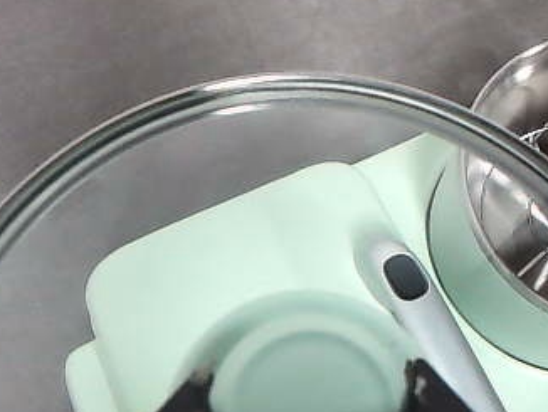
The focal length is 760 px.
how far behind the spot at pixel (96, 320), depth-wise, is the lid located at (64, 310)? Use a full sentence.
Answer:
Along the optical axis, the lid located at (64, 310) is offset behind the spot at pixel (96, 320) by 9.0 cm.
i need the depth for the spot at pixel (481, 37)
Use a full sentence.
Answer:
Along the camera's viewing axis, the spot at pixel (481, 37) is 54.6 cm out.
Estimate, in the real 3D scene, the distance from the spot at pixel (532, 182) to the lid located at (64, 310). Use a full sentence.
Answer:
Measured point to point, the spot at pixel (532, 182) and the lid located at (64, 310) are 36.4 cm apart.
